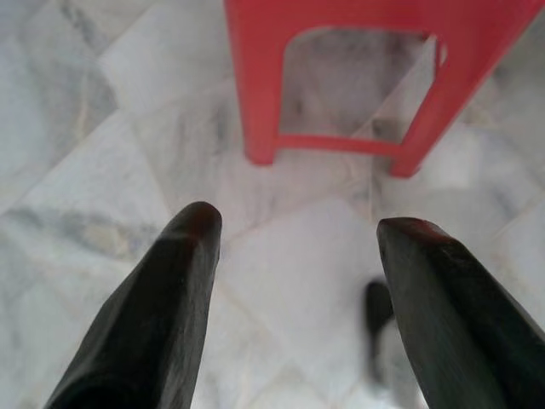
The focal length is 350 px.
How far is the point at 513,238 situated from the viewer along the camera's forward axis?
0.635 m

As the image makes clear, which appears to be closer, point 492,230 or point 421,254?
point 421,254

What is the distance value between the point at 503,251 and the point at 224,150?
1.844 ft

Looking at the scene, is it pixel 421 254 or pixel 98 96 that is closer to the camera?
pixel 421 254

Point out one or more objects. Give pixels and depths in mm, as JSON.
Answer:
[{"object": "floor", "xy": [102, 153], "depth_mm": 720}]

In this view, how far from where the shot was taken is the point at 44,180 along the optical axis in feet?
2.380

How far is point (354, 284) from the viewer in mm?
638

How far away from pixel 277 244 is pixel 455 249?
59.2cm

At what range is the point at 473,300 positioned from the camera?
61 millimetres

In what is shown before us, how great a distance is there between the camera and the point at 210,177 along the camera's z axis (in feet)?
2.263

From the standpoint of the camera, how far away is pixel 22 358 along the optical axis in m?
0.675

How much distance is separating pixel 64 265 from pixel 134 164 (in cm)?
24.7

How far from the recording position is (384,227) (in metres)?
0.102

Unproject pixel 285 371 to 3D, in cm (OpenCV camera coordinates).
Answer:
(2.0, 30.3, 62.6)

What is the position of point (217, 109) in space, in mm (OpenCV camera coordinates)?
(-119, -197, 715)

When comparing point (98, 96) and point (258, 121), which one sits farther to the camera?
point (98, 96)

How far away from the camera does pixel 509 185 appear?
65.1 cm

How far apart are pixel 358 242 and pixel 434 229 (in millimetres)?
582
